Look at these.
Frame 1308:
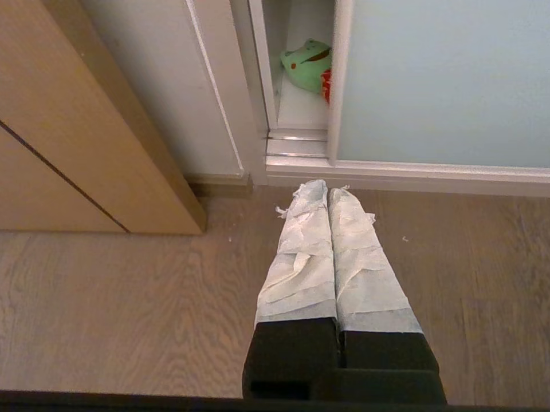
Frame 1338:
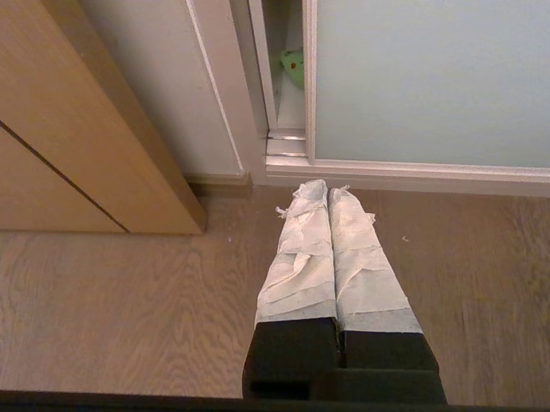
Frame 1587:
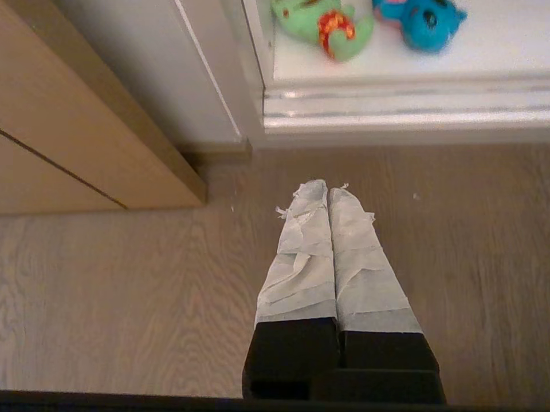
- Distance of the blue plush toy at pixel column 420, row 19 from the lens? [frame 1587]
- about 63.8 centimeters
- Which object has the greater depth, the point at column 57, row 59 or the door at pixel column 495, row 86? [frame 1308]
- the door at pixel column 495, row 86
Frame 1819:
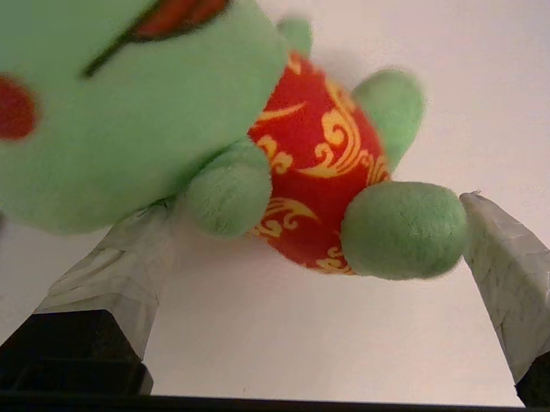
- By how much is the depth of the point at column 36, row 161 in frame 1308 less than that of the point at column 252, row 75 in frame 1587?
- 9.7 centimeters
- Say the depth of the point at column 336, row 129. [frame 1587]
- about 71.2 centimeters
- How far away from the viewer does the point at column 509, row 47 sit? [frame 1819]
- about 26.8 centimeters
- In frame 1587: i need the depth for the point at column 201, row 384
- about 64.7 centimeters
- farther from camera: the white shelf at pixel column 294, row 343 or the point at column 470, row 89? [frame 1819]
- the point at column 470, row 89
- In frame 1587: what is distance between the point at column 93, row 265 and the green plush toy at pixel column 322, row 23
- about 63.3 centimeters
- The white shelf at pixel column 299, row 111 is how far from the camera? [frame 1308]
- about 81.0 centimeters
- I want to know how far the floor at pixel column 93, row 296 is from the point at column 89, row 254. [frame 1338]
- about 9.1 centimeters
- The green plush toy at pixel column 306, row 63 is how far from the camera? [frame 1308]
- about 75.9 centimeters
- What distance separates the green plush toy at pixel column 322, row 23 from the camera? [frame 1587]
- about 67.7 centimeters
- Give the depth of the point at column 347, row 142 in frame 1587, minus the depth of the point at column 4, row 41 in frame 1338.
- 39.6 centimeters
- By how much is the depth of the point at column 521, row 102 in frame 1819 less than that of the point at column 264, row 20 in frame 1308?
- 34.9 centimeters
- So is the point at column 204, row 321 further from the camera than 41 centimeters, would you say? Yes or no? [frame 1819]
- no
